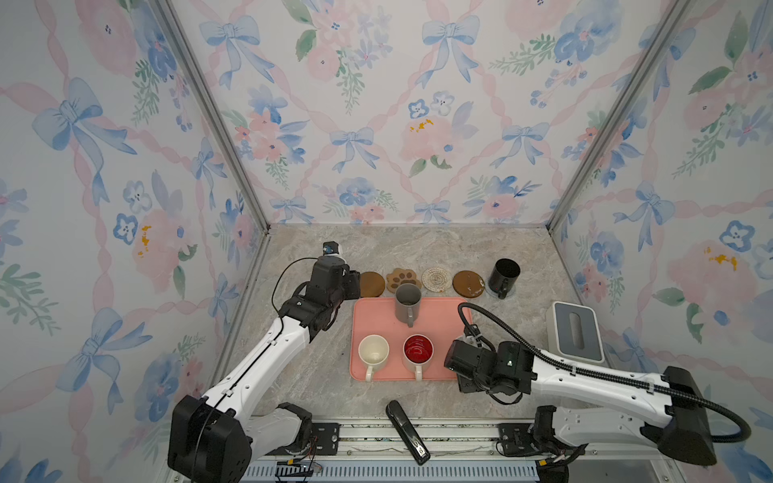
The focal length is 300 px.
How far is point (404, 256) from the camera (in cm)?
113.4
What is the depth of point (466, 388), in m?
0.674
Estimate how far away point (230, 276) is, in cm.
99.1
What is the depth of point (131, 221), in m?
0.610
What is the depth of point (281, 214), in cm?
123.1
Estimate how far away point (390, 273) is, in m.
1.080
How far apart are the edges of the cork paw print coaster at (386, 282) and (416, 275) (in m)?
0.108
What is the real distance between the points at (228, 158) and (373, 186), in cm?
48.9
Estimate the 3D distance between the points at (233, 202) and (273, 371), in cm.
77.4
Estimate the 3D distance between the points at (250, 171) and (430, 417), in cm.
98.6
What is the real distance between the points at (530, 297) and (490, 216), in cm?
38.3
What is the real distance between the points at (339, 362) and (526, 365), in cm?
54.6
